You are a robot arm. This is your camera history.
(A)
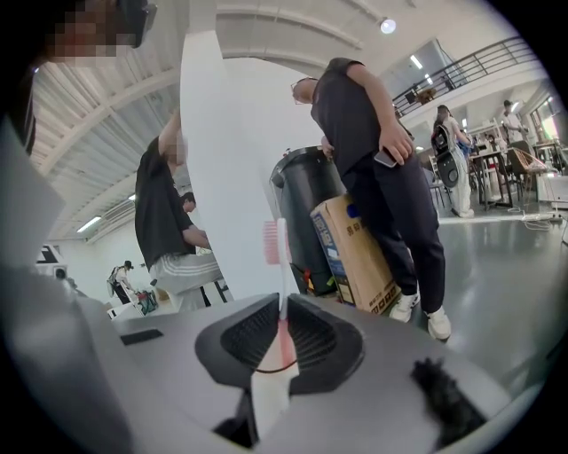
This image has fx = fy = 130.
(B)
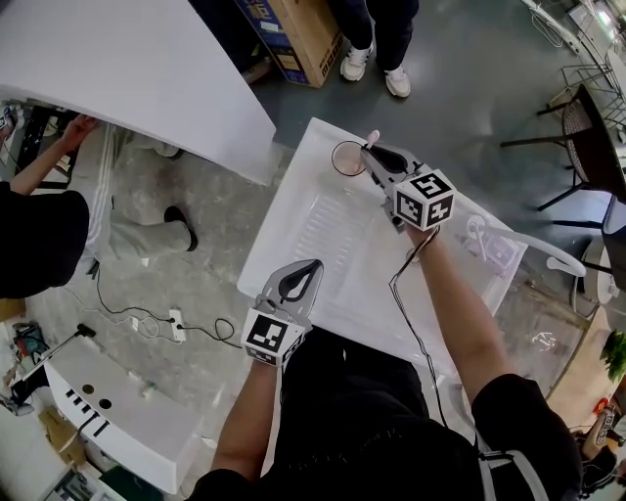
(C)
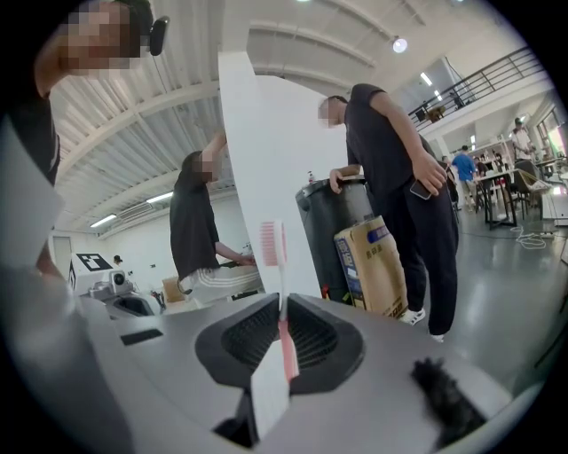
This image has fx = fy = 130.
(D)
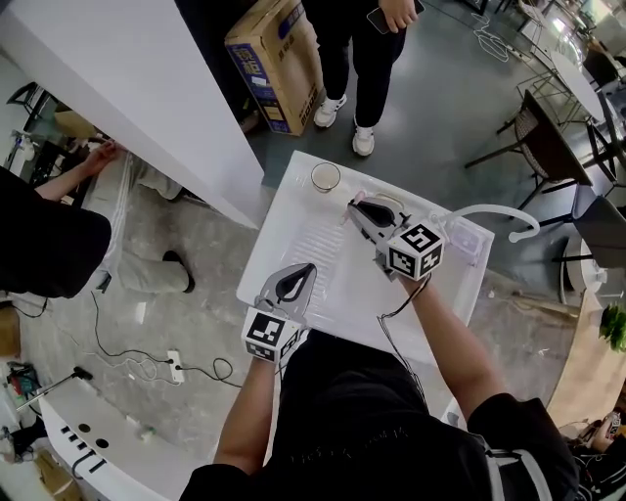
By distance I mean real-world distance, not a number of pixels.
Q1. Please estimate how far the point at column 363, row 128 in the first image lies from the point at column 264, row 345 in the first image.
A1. approx. 65.3cm

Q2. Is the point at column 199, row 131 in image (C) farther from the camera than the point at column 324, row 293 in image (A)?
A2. yep

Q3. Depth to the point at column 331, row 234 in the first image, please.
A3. approx. 58.8cm

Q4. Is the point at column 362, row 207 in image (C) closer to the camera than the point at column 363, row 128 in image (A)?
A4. nope

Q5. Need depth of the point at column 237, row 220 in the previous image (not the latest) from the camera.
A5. approx. 380.0cm

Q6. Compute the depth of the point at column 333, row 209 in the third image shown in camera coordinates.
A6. approx. 84.9cm

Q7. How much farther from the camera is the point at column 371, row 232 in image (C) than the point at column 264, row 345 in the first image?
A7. 60.1cm

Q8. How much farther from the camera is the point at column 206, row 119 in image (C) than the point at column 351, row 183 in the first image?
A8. 91.2cm

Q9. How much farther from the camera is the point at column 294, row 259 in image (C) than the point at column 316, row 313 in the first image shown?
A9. 49.5cm

